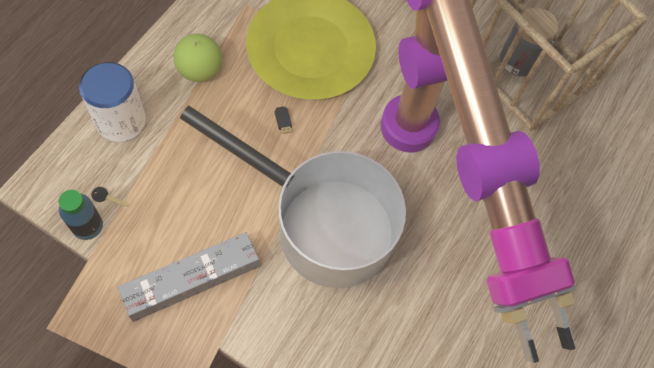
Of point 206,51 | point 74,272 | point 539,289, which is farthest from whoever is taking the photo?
point 74,272

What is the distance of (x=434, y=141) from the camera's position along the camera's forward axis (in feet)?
3.680

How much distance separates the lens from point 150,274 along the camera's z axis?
3.177 feet

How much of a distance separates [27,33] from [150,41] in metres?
1.095

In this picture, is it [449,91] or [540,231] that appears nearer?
[540,231]

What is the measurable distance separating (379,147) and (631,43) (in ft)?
1.589

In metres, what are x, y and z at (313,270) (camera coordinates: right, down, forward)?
(-0.018, 0.115, 0.962)

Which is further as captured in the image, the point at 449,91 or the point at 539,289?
the point at 449,91

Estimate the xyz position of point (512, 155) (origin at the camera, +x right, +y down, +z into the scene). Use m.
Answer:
(0.208, -0.032, 0.816)

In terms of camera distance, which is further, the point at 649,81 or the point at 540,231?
the point at 649,81

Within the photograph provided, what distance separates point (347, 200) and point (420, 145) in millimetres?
139

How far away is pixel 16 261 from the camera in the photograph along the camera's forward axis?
1.802 metres

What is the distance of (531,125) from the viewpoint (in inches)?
44.32

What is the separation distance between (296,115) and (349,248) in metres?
0.231

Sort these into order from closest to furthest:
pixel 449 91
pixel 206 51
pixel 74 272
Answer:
pixel 206 51 < pixel 449 91 < pixel 74 272

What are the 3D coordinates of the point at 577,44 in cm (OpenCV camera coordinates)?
(42.0, -23.3, 121.4)

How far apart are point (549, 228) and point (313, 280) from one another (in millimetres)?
362

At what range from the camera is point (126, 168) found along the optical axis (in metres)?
1.068

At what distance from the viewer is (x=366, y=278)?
1007 mm

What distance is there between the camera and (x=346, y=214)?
1.057 meters

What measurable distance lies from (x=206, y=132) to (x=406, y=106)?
0.284m

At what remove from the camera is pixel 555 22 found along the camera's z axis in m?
1.101

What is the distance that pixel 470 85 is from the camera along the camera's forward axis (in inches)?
32.64
